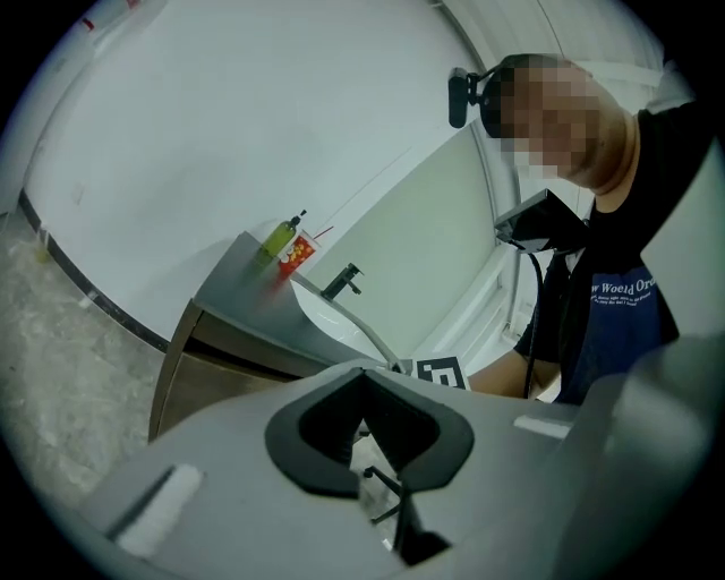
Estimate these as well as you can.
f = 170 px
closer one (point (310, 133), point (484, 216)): point (310, 133)
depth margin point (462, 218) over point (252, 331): 1.1 m
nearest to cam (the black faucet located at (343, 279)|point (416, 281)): the black faucet located at (343, 279)
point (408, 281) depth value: 1.2 m
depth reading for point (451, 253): 1.4 m
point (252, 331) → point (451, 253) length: 1.5 m
